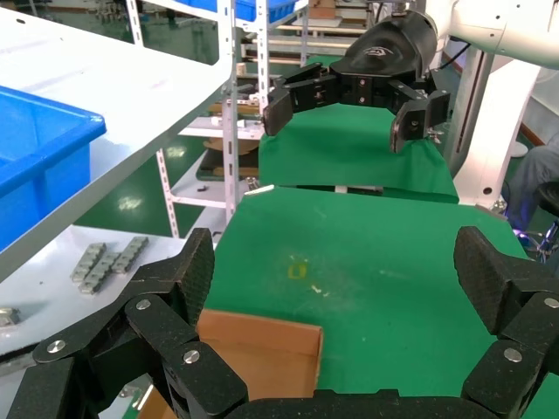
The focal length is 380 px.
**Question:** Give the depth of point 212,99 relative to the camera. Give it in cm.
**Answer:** around 61.5cm

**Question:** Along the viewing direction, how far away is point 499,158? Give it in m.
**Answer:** around 1.747m

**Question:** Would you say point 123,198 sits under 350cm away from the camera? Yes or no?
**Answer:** yes

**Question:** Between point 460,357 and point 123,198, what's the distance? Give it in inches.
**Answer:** around 91.8in

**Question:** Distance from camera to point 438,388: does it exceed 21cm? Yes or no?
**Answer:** yes

